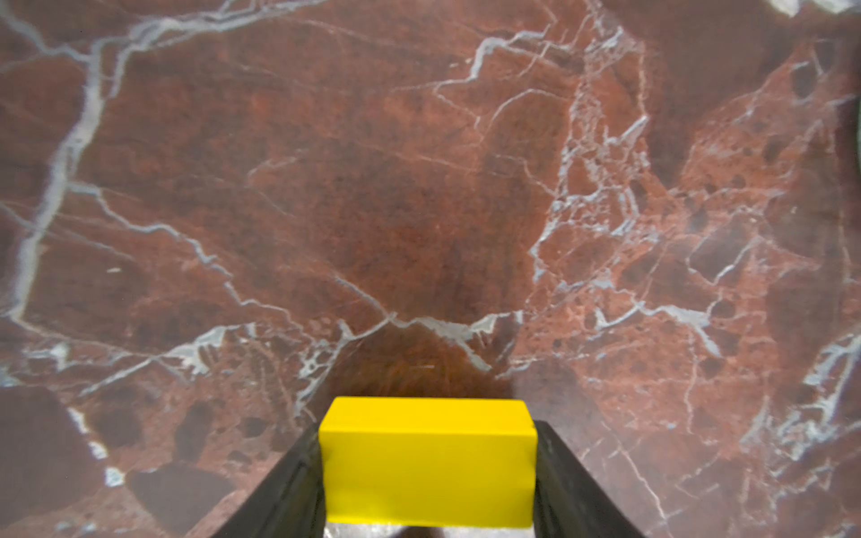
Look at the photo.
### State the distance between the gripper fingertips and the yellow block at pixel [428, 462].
1.2 cm

